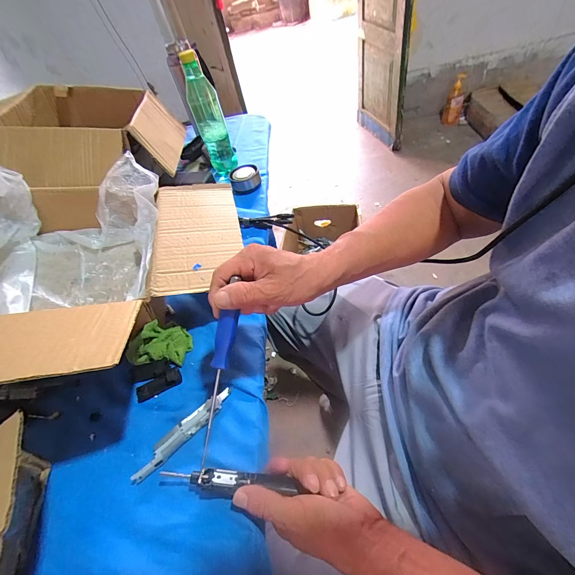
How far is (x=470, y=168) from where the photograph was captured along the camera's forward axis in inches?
12.28

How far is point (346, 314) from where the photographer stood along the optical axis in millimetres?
507

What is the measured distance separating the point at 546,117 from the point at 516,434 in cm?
25.3

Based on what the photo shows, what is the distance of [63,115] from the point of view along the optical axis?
658 millimetres

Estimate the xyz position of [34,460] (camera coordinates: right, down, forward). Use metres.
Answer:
(-0.274, 0.187, 0.320)

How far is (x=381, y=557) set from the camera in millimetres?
235

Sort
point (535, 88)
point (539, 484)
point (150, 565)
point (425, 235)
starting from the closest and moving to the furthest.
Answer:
point (539, 484) < point (150, 565) < point (425, 235) < point (535, 88)

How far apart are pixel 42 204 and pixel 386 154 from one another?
167.9 cm

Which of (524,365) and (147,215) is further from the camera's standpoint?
(147,215)

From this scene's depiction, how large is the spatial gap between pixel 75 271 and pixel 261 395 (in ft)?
1.202

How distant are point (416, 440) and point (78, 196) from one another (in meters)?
0.602

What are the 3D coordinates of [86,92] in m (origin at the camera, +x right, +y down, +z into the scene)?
(-0.429, -0.416, 0.633)

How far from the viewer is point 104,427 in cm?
36.4

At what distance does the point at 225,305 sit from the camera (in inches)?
10.89

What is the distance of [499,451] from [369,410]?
0.165 metres

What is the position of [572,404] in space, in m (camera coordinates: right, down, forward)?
(0.206, 0.085, 0.214)

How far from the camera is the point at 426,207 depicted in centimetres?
36.3

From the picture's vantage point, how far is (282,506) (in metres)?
0.263

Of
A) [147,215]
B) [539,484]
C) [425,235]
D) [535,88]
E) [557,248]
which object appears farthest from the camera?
[535,88]

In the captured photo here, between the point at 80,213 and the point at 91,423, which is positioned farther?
the point at 80,213

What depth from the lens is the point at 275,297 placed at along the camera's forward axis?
281 millimetres

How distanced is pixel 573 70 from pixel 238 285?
0.291m

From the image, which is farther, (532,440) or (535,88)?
(535,88)
